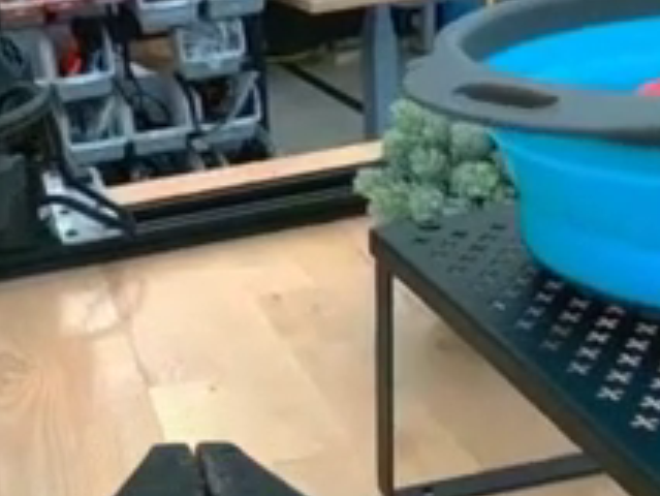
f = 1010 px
The image puts the spot at pixel 29,305 at a depth of 70.5 centimetres.
The camera sees the spot at pixel 119,426 at a depth of 54.7 centimetres.
The distance between the camera and the spot at pixel 559,131 comes out to 27.1 centimetres.
